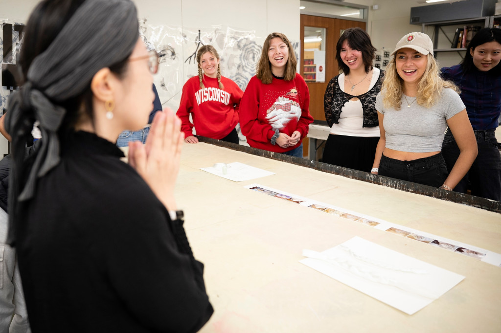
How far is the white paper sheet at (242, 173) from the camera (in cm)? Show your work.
Endpoints: (201, 168), (274, 173)
Physical size: about 38.9 cm
Size in the image = sqrt((274 - 201)^2 + (173 - 168)^2) = 73 px
Focal length: about 380 px
Depth = focal length * physical size / size in the image = 380 * 38.9 / 73 = 202.5 cm
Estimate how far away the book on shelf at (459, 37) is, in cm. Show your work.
Endpoints: (462, 28), (456, 48)
Physical size: about 30.7 cm
Size in the image = sqrt((462 - 456)^2 + (48 - 28)^2) = 21 px
Depth = focal length * physical size / size in the image = 380 * 30.7 / 21 = 555.5 cm
